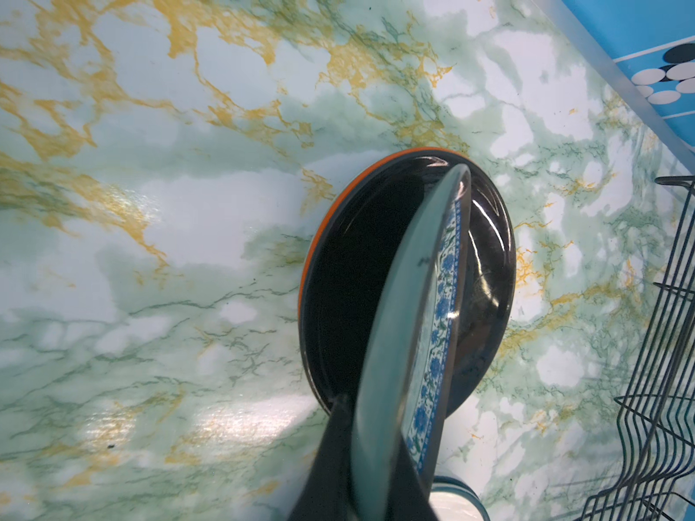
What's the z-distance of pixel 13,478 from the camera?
13.7 cm.
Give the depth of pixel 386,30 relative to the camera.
15.7 cm.
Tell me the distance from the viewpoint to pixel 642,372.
36.1 cm.
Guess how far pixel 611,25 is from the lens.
23.8 cm.
